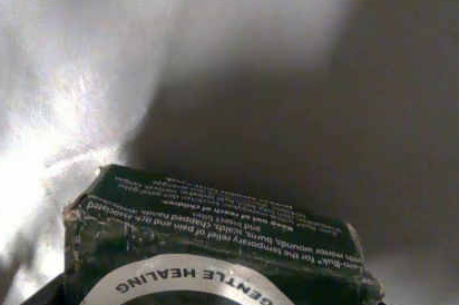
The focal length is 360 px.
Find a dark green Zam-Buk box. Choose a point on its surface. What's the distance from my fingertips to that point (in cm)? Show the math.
Where the fingertips would meet: at (188, 294), depth ~ 9.5 cm
Dark green Zam-Buk box: at (220, 278), depth ~ 6.6 cm
Forward = object depth - fingertip depth = 6.6 - 9.5 = -2.9 cm
Right of the fingertips ~ 0.6 cm
Down from the fingertips ~ -1.3 cm
Total distance = sqrt(forward**2 + right**2 + down**2) = sqrt((-2.9)**2 + 0.6**2 + (-1.3)**2) = 3.2 cm
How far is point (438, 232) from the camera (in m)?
0.10
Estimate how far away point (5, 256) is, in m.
0.11
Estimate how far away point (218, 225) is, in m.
0.07
